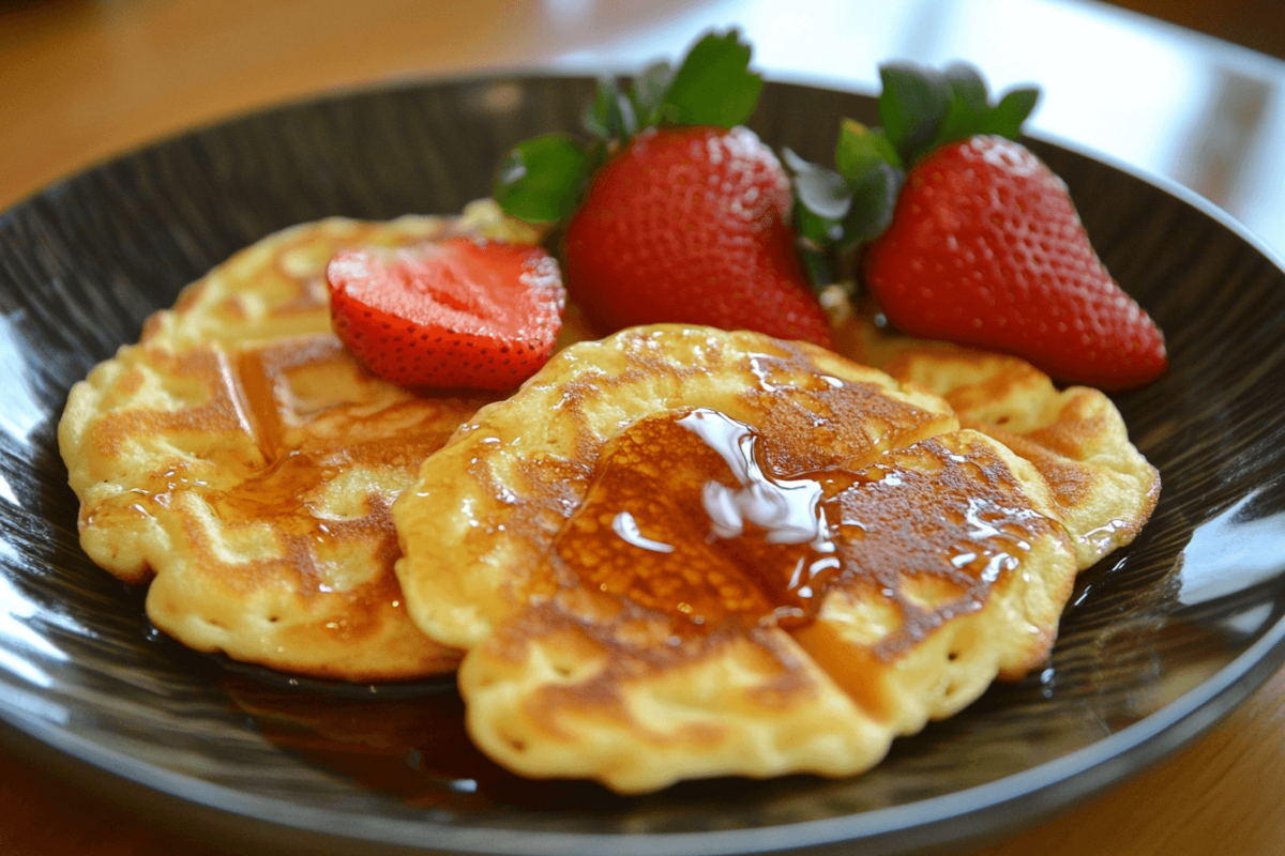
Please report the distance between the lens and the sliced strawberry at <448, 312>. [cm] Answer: 20.3 centimeters.
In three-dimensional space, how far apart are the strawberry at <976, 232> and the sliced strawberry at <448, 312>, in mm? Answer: 75 millimeters.
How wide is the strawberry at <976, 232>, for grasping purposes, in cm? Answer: 3.1 centimeters.
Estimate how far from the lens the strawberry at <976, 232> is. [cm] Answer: 21.1 centimeters.
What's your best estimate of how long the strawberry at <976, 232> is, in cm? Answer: 5.6 centimeters.
